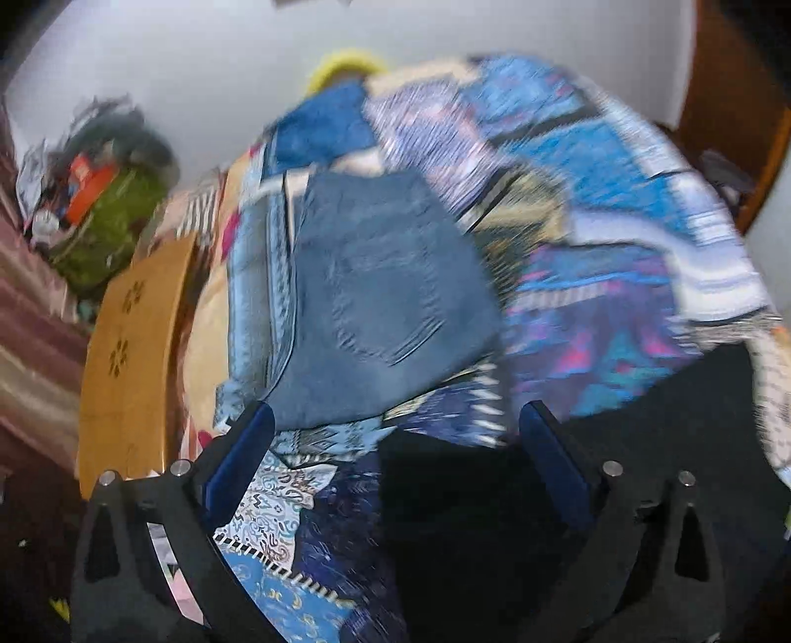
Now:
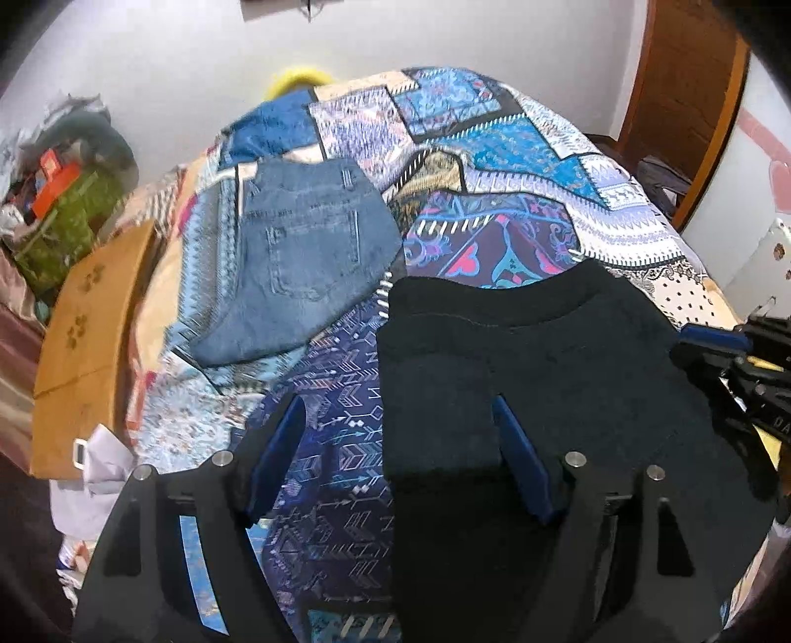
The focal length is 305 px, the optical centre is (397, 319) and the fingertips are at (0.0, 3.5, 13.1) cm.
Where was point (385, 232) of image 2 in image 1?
[469, 278]
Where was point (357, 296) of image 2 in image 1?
[443, 370]
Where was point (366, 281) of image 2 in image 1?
[454, 352]
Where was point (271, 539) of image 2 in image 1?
[352, 618]
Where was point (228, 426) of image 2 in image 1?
[296, 500]
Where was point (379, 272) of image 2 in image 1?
[473, 348]
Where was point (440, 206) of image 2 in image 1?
[545, 268]
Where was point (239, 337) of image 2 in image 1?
[301, 401]
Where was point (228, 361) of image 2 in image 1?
[291, 427]
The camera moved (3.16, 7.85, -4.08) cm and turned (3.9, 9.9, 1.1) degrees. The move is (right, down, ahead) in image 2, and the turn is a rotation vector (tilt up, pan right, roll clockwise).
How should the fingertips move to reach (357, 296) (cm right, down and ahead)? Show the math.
Same point in image 1: (443, 370)
Lens distortion: small
With the camera's turn undone = (443, 370) rotated by (-3.9, -9.9, -1.1) degrees = (391, 391)
Disparity in y = 391 - 296 = 95 px
Pixels from centre = 391 - 319 = 72 px
Depth = (focal length * move down - pixels from centre * move ahead) / disparity = (305 * 7.85 - 72 * (-4.08)) / 95 = (2394.25 - (-293.76)) / 95 = 2688.01 / 95 = 28.3 cm
Right of the camera = (x - centre x) * depth / focal length = (357 - 397) * 28.3 / 305 = -3.7 cm
Down from the camera = (y - centre y) * depth / focal length = (296 - 319) * 28.3 / 305 = -2.1 cm
Offset = (right, down, depth) - fingertips = (-3.7, -2.1, 28.3) - (0.0, 3.5, 13.1) = (-3.7, -5.6, 15.2) cm
Would closing now pinch that exact spot? no
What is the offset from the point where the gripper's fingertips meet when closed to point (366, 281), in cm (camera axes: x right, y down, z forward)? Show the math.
Same point in image 1: (454, 352)
Lens distortion: small
With the camera's turn undone = (454, 352) rotated by (-3.9, -9.9, -1.1) degrees = (402, 372)
Disparity in y = 372 - 281 = 91 px
Pixels from centre = 372 - 319 = 53 px
Depth = (focal length * move down - pixels from centre * move ahead) / disparity = (305 * 7.85 - 53 * (-4.08)) / 91 = (2394.25 - (-216.24)) / 91 = 2610.49 / 91 = 28.7 cm
Right of the camera = (x - centre x) * depth / focal length = (366 - 397) * 28.7 / 305 = -2.9 cm
Down from the camera = (y - centre y) * depth / focal length = (281 - 319) * 28.7 / 305 = -3.6 cm
Offset = (right, down, depth) - fingertips = (-2.9, -3.6, 28.7) - (0.0, 3.5, 13.1) = (-2.9, -7.1, 15.6) cm
Would closing now pinch that exact spot? no
